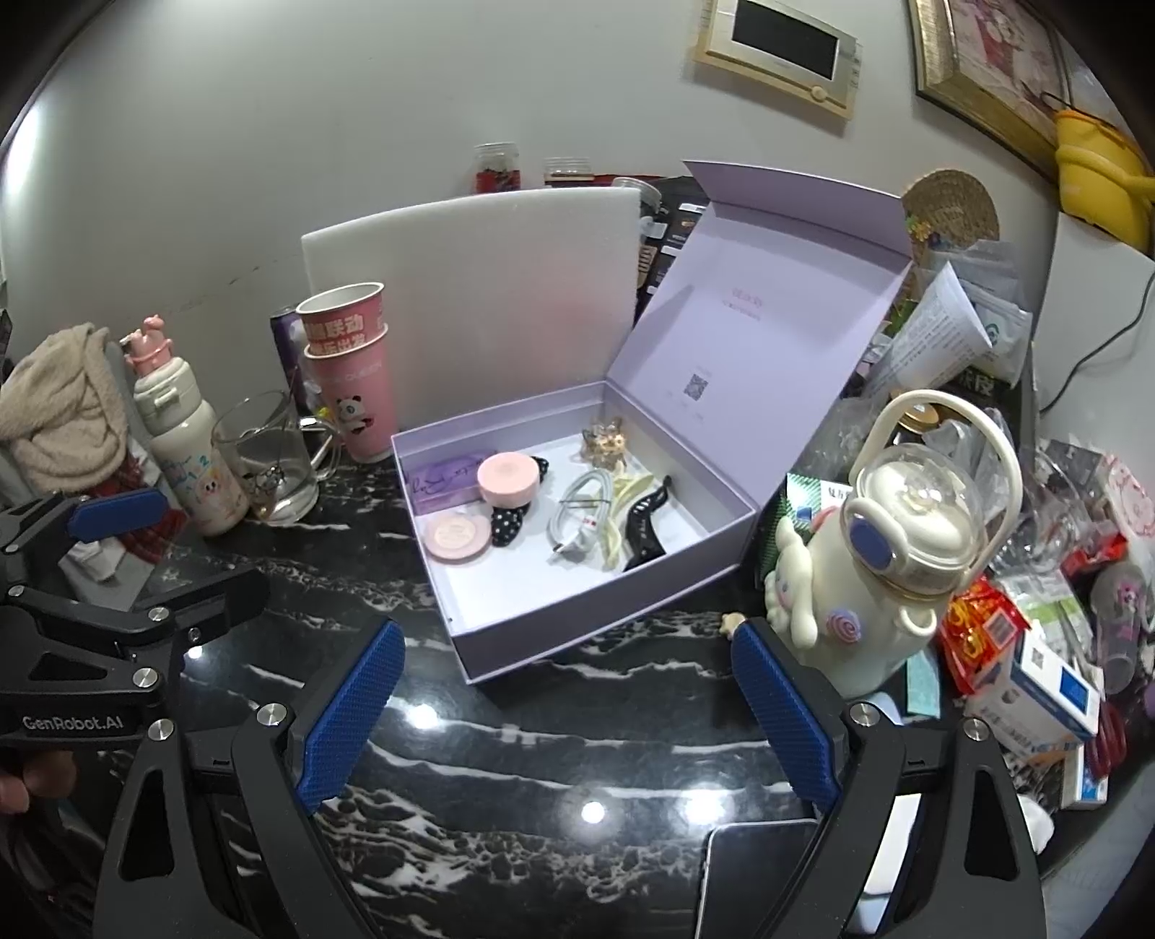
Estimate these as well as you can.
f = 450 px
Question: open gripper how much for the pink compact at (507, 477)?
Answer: 5.0cm

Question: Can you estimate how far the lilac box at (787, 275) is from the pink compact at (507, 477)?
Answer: 28.1cm

